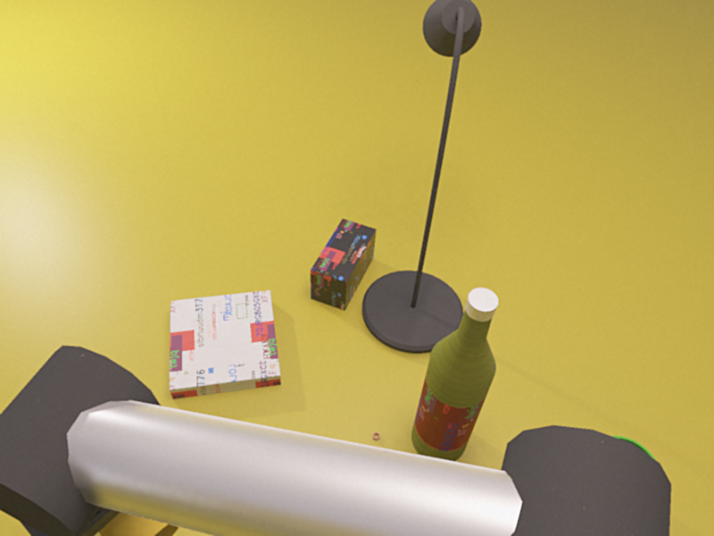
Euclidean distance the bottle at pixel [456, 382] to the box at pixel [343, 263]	332 millimeters
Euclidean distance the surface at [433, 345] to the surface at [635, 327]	338 millimeters
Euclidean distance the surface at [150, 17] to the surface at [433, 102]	776 millimeters
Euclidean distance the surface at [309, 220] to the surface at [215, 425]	738 millimeters
